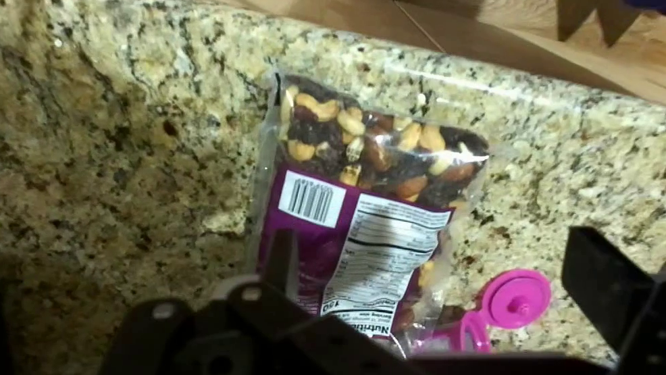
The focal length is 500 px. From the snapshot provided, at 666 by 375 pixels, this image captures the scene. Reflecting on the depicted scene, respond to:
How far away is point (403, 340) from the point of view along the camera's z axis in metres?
0.343

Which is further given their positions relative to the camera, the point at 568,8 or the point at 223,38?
the point at 568,8

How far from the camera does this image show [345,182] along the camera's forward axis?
27.9 cm

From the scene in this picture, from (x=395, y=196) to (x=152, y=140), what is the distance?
6.21 inches

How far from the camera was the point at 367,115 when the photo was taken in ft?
0.904

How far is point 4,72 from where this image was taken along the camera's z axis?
0.977ft

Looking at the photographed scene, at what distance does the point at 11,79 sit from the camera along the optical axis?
11.79 inches

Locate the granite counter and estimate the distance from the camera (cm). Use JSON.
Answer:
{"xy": [108, 157], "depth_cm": 32.2}

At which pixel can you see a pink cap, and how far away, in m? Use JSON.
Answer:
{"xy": [516, 298], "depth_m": 0.366}

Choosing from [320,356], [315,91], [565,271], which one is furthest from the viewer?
[315,91]

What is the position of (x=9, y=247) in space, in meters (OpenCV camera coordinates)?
(-0.226, 0.042, 0.351)

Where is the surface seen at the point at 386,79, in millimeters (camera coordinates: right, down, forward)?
(33, -65, 300)

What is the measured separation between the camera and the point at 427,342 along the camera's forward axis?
36.1 cm

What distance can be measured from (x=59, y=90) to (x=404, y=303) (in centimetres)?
25.1

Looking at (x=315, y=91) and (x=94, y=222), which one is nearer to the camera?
(x=315, y=91)

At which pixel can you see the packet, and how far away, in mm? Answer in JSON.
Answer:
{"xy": [378, 226], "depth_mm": 287}

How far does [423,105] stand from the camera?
1.008 ft

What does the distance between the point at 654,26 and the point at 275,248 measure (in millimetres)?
1331

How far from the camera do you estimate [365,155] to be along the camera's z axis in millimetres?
275

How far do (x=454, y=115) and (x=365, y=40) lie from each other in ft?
0.235
